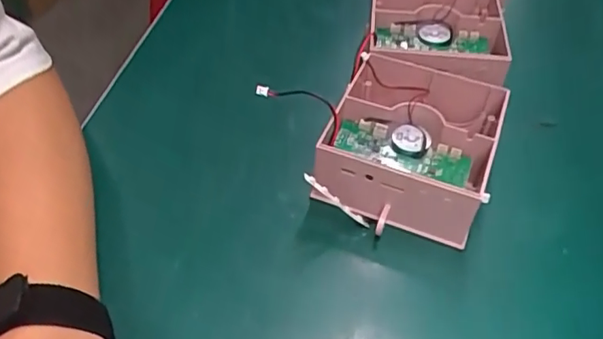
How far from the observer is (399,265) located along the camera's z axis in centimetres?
33.7

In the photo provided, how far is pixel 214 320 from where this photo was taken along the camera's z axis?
30.4 cm

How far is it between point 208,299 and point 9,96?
17.0 centimetres

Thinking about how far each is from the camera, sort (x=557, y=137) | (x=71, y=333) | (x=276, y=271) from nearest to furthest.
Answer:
(x=71, y=333) → (x=276, y=271) → (x=557, y=137)

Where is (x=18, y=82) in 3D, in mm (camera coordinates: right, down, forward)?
(-175, -54, 332)

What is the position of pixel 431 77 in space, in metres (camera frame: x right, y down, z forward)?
(0.091, -0.065, 0.377)

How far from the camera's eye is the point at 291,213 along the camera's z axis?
34.6 centimetres

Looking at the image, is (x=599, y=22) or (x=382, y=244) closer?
(x=382, y=244)

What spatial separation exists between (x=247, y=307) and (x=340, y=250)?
0.068m

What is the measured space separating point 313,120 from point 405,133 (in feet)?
0.206

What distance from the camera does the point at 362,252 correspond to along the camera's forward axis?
0.337 m

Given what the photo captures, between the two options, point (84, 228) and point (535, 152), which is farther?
point (535, 152)

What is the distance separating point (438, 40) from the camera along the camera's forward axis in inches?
16.93

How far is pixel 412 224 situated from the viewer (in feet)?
1.089

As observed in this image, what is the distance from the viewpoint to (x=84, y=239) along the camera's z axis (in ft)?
0.968

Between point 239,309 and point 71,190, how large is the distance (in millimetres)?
118

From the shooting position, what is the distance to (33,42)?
0.352 meters

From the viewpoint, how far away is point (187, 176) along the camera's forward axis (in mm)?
394

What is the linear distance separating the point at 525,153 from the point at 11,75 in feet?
1.172

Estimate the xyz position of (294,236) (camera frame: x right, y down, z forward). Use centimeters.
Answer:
(-0.5, 4.3, 34.1)

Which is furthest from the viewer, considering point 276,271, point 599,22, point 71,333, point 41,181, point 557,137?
point 599,22

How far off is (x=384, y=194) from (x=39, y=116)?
214 mm
